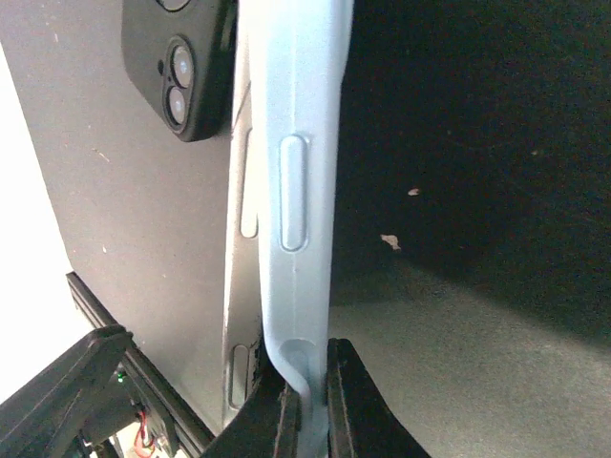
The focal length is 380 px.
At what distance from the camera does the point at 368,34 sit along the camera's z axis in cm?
10.0

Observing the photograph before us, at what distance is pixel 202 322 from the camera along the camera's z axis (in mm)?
251

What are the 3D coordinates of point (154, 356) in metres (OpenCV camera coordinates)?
(-0.150, 0.128, 0.378)

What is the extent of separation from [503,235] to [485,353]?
0.036m

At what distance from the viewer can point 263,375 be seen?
0.235ft

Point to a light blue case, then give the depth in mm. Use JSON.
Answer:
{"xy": [301, 191], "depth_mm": 57}

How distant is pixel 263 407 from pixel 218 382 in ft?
0.746

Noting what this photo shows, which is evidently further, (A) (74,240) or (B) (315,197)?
(A) (74,240)

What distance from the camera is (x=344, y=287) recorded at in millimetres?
138

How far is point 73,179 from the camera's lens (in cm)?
40.9

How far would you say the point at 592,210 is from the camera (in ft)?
0.248

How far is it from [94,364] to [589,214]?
0.404 ft

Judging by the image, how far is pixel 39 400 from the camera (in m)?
0.086

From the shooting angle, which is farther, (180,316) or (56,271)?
(56,271)

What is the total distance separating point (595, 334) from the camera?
0.269 feet

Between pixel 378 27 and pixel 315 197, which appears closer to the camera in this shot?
pixel 315 197

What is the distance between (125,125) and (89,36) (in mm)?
66

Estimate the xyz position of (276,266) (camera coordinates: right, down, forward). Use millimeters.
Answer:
(-4, 6, 61)
